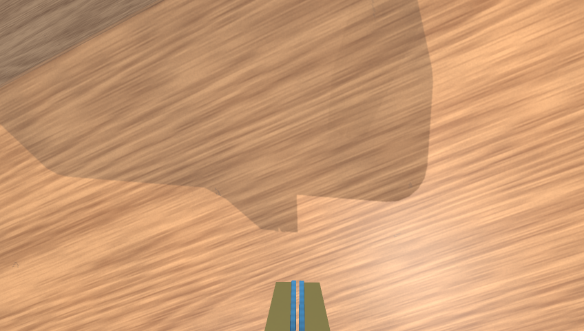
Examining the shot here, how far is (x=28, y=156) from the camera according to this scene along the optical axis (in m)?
0.179

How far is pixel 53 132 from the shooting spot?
175mm

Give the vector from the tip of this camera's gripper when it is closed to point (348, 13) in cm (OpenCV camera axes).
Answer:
(2.0, -11.0, 0.9)

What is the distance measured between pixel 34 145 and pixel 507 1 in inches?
8.42

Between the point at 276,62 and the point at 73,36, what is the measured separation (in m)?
1.124

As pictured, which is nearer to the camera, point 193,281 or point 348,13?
point 348,13

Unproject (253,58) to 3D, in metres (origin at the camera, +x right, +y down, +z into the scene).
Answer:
(-0.016, -0.045, 0.157)

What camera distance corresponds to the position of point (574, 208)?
0.158 meters

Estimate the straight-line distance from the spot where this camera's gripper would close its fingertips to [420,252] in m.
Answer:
0.064

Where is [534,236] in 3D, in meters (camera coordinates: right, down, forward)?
(0.105, 0.031, 0.163)

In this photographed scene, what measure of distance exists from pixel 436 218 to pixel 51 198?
182 millimetres

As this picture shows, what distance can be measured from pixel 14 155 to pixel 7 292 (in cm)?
7.7

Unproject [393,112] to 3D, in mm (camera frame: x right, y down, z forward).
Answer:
(42, -22, 157)

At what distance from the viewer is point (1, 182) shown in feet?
0.603

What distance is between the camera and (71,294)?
19.5 cm

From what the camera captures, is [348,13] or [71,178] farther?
[71,178]

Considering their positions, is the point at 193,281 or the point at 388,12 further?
the point at 193,281

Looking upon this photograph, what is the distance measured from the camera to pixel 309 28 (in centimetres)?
15.2

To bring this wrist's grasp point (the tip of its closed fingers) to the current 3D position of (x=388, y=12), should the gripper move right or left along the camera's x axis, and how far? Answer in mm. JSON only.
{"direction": "right", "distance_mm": 36}

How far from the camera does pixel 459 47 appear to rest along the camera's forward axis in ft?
0.486

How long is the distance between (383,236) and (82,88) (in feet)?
0.496

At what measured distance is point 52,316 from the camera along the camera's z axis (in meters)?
0.199

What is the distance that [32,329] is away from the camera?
0.666ft

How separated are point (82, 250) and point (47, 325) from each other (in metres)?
0.052
